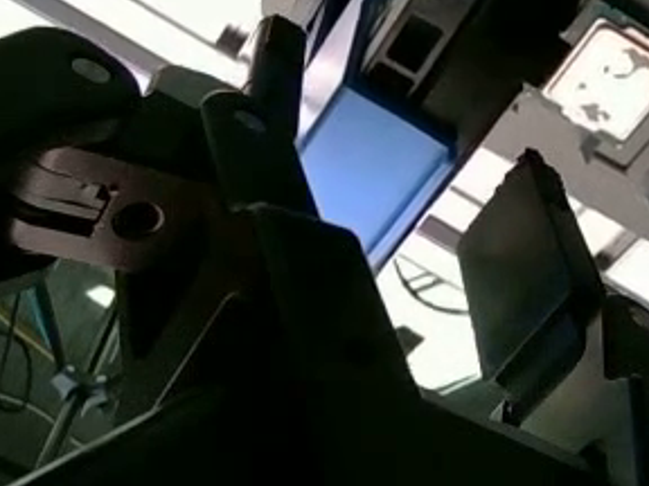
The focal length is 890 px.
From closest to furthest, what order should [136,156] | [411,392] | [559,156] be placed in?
[411,392]
[136,156]
[559,156]

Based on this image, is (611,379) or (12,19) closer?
(611,379)

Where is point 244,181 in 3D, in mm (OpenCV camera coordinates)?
(-9, -7, 104)

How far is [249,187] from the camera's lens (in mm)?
103

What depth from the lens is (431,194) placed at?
0.141 m

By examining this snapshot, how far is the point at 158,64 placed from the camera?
1.009 ft

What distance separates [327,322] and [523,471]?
0.078 ft

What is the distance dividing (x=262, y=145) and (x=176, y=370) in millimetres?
31

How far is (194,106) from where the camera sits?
0.387ft

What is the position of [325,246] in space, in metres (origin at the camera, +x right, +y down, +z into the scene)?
(0.000, 0.000, 0.093)

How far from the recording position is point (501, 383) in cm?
12.9

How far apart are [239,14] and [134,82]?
19.5cm

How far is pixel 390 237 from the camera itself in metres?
0.146

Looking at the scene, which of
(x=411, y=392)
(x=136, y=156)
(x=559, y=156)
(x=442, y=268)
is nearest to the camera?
(x=411, y=392)

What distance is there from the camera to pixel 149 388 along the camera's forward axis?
10.3 cm

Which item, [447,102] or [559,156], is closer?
[447,102]

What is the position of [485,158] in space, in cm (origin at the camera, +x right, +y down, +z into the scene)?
(5.7, -3.0, 31.3)

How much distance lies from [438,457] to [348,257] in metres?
0.024

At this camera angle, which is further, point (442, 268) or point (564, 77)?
point (442, 268)

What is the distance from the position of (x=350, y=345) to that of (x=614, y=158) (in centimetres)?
23.3

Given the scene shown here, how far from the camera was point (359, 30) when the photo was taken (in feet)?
0.490

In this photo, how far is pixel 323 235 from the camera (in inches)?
3.70
